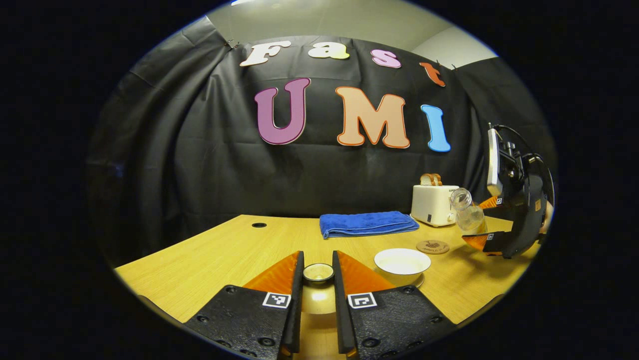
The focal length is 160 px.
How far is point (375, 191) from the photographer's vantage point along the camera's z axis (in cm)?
64.2

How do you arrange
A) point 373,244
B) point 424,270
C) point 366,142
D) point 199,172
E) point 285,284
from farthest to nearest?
point 366,142 → point 199,172 → point 373,244 → point 424,270 → point 285,284

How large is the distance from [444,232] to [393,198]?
0.988 ft

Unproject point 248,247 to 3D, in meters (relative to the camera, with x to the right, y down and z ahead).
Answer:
(-0.164, 0.175, 0.325)

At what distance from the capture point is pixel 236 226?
470mm

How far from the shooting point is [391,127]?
622 mm

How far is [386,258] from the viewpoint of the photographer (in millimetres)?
195

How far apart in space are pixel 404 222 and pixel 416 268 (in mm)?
358

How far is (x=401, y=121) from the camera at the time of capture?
0.62m

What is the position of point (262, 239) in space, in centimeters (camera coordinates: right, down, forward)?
(-15.2, 17.5, 39.4)

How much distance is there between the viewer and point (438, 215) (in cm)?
41.5

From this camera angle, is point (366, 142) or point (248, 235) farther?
point (366, 142)

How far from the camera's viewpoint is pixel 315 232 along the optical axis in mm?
479

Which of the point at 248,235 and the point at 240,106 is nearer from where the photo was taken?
the point at 248,235

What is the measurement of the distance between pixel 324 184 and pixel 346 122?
0.31m

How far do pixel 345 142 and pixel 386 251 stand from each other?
1.676 feet

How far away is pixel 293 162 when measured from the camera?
0.64 metres
